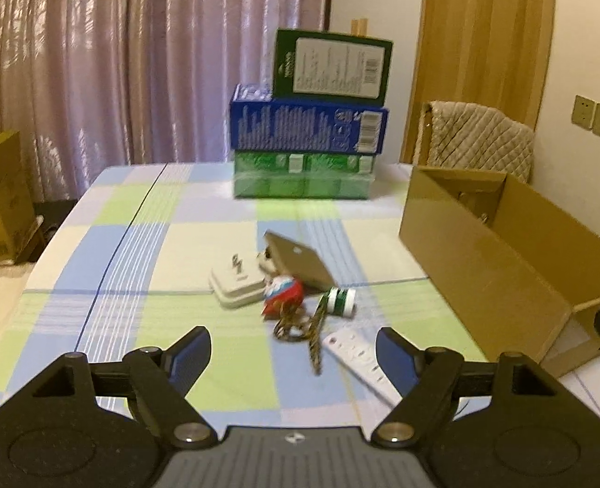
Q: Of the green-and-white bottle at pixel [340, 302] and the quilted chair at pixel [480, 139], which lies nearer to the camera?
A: the green-and-white bottle
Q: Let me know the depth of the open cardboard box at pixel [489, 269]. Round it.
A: 34 centimetres
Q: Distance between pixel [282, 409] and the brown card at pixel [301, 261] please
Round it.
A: 19 centimetres
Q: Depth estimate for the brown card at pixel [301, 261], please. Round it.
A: 44 centimetres
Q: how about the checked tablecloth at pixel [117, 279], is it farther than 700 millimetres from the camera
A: no
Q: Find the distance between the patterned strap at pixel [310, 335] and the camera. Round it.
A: 37 centimetres
